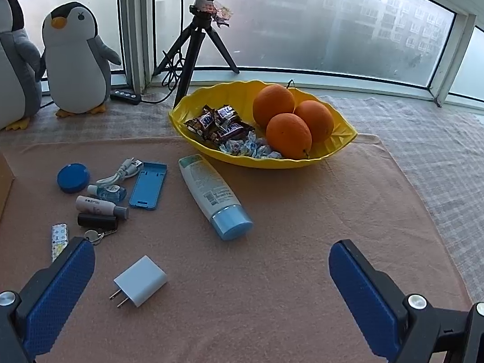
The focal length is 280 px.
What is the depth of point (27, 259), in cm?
27.7
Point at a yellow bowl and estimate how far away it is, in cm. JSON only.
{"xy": [335, 144], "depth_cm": 42.0}
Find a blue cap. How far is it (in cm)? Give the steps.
Position in the image: (232, 222)
Endpoints: (216, 231), (246, 213)
Size in the image = √((246 − 216)² + (231 − 213)²) = 35 px
Physical size ≈ 4.0 cm
Distance = focal length × physical size ÷ size in the image = 280 × 4.0 ÷ 35 = 32.0 cm
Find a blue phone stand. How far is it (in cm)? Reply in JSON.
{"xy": [148, 184], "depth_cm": 37.7}
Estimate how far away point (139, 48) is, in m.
0.50
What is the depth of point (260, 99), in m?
0.46
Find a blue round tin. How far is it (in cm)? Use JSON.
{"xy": [73, 177], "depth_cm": 36.5}
